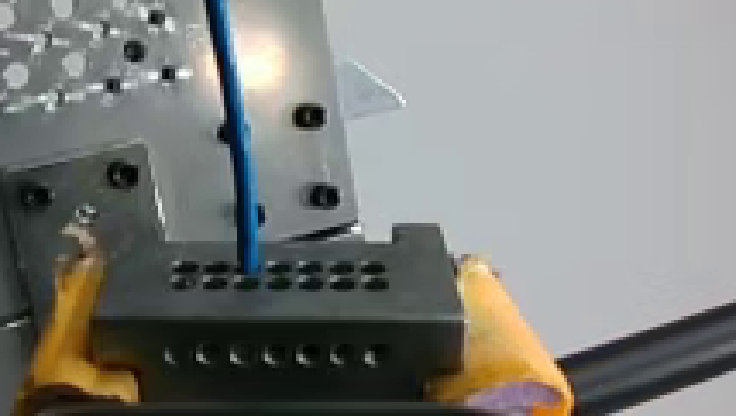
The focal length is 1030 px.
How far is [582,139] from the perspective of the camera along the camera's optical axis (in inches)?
17.99

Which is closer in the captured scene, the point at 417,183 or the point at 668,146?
the point at 417,183

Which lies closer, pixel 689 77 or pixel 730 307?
pixel 689 77

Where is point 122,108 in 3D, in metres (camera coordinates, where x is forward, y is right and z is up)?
(0.348, -0.084, 0.034)

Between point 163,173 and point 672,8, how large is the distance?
0.796 feet

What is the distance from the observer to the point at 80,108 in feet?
1.122

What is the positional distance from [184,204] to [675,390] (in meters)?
0.255

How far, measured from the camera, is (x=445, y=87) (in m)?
0.422

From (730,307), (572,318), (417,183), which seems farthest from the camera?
(730,307)

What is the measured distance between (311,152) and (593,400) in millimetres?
183

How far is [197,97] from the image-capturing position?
0.358 m

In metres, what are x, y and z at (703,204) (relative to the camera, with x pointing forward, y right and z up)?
(0.492, 0.152, 0.002)

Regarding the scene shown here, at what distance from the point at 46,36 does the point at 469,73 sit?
6.85 inches

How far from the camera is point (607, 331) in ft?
1.584

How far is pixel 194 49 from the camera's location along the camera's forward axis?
0.355 meters

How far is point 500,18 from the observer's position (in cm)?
42.9

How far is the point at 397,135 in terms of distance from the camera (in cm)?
41.5

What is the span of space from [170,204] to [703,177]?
0.256 m

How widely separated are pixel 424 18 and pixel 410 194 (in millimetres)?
71

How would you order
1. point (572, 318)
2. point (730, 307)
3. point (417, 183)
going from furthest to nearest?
point (730, 307) → point (572, 318) → point (417, 183)

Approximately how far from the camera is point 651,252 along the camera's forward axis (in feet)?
1.590

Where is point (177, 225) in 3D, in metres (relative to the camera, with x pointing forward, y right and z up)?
(0.361, -0.067, -0.006)
